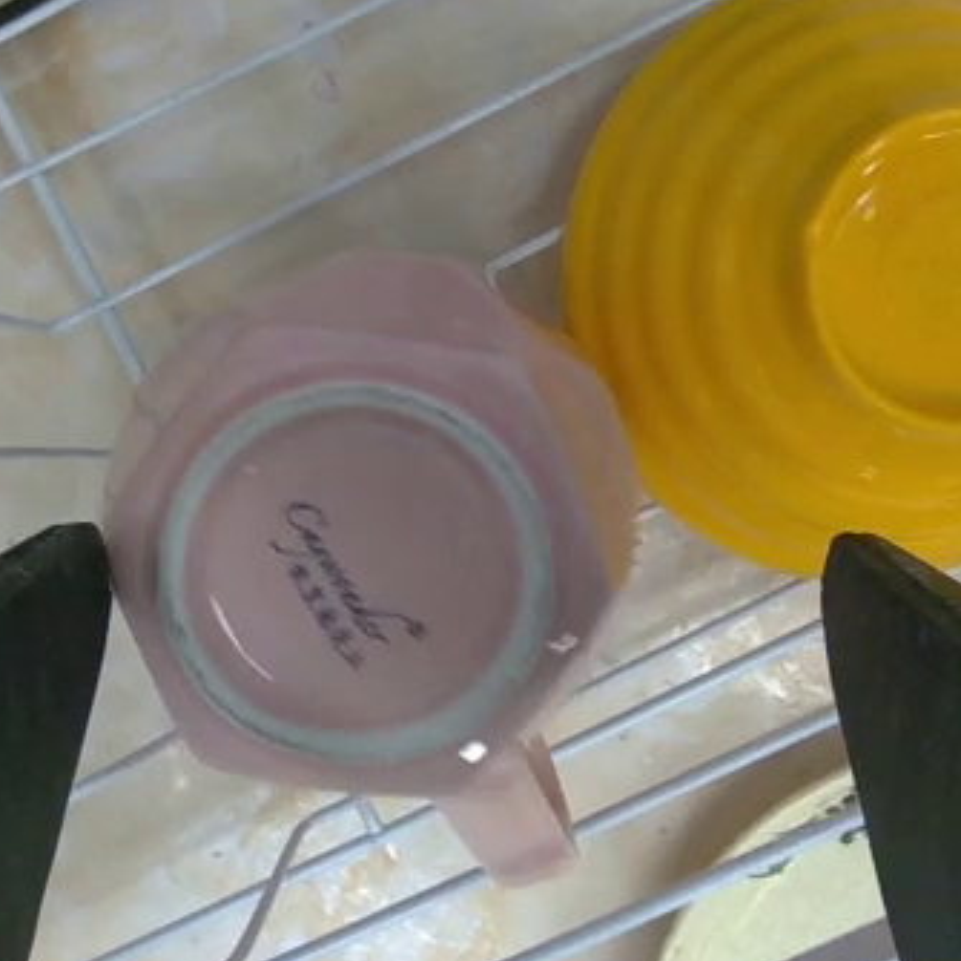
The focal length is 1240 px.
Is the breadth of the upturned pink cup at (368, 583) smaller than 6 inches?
Yes.
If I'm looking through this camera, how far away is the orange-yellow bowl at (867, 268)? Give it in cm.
From where the picture was taken, the orange-yellow bowl at (867, 268) is about 20.9 centimetres away.
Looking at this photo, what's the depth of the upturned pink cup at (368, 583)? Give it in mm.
The upturned pink cup at (368, 583) sits 144 millimetres from the camera.
